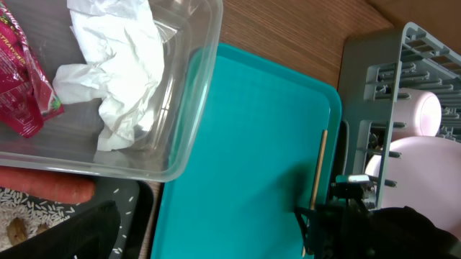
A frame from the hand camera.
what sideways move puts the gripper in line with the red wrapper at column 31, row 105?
left 7.3 in
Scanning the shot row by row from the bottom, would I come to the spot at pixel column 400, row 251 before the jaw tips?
yes
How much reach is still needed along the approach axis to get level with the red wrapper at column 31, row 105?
5.2 in
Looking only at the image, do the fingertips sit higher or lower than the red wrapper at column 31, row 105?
lower
